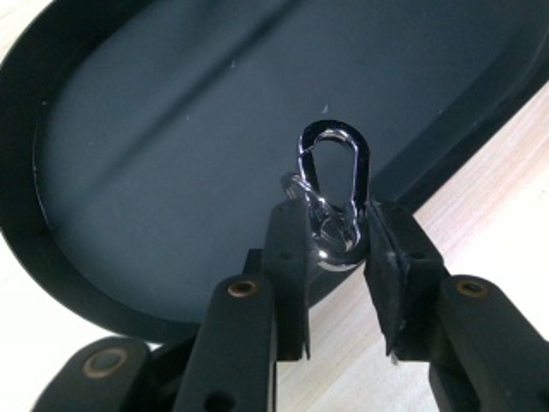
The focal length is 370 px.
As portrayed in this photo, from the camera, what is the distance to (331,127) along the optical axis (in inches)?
4.31

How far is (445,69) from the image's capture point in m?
0.182

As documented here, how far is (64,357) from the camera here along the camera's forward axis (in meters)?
0.169

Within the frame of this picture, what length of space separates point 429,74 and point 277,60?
0.253 feet

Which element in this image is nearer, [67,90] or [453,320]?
[453,320]

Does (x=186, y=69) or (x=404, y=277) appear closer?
(x=404, y=277)

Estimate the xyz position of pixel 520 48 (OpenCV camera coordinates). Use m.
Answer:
(0.130, -0.083, 0.186)

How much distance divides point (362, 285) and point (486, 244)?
0.068 m

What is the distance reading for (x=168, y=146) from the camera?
173mm

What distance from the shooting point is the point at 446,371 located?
71 millimetres

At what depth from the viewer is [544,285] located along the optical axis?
18.4cm

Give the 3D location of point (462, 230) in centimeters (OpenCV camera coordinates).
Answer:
(9.5, 1.3, 18.2)

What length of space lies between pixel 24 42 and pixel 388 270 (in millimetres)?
155

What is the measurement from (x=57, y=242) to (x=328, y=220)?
0.125 meters

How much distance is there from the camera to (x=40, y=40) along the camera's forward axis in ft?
0.496

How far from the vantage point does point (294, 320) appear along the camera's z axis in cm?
7.7

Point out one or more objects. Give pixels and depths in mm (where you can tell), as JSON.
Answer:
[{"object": "black oval tray", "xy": [67, 155], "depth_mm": 170}, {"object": "small silver clip", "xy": [331, 189]}]
